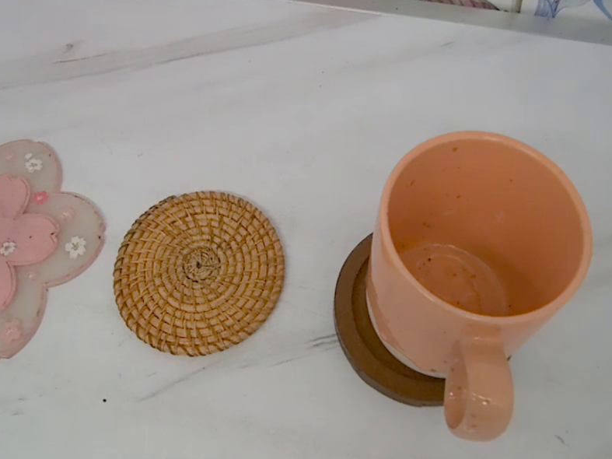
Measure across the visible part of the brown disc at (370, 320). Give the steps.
True span ≈ 8.9 cm
Edges: (343, 264), (412, 405)
Apparent span = √((412 − 343)² + (405 − 264)²) = 157 px
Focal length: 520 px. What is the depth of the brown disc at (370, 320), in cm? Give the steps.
Distance = focal length × true span ÷ apparent span = 520 × 8.9 ÷ 157 = 29.5 cm
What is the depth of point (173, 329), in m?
0.312
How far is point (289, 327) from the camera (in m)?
0.316
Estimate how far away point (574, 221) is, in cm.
22.5
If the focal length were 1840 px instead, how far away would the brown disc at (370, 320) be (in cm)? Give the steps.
Distance = focal length × true span ÷ apparent span = 1840 × 8.9 ÷ 157 = 104.3 cm
